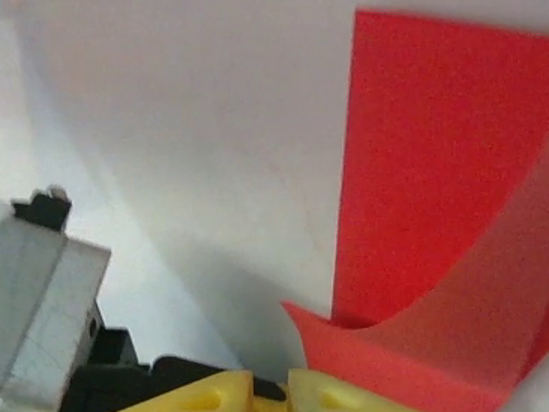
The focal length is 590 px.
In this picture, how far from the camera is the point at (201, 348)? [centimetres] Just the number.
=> 23.3
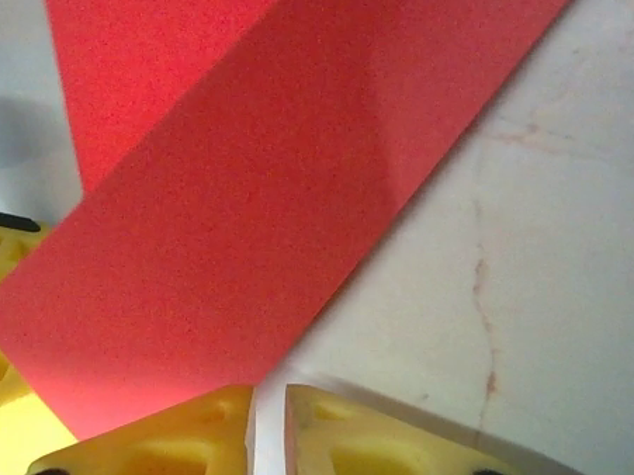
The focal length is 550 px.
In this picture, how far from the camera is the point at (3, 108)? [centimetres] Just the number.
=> 16.0
